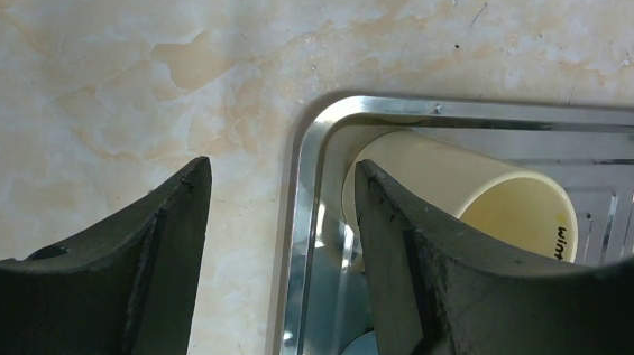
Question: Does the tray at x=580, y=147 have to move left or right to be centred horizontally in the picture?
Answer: Left.

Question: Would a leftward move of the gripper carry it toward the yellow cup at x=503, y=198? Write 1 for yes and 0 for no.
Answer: 0

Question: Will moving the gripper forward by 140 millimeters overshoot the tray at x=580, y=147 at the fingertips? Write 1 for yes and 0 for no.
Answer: 1

